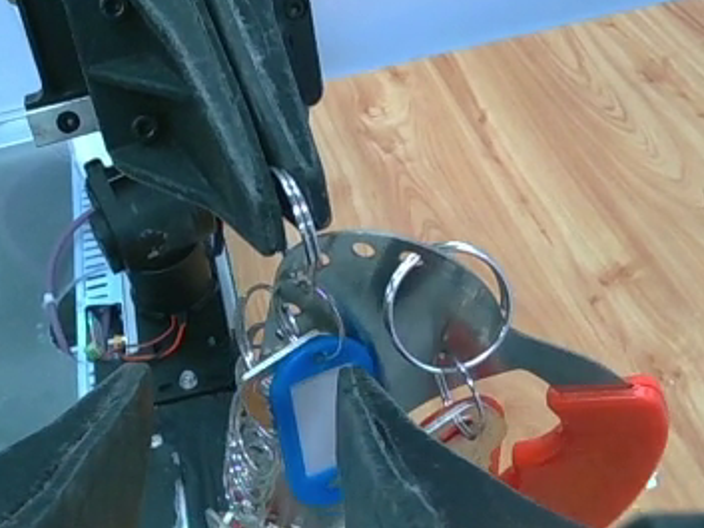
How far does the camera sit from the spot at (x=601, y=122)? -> about 724 millimeters
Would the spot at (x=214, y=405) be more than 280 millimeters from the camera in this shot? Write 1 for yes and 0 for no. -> 1
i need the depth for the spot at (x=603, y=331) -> about 574 millimeters
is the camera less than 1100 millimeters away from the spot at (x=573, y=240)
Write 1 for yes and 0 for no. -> 1
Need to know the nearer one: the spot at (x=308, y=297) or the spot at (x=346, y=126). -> the spot at (x=308, y=297)
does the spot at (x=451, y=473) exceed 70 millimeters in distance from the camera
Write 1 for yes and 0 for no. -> 1
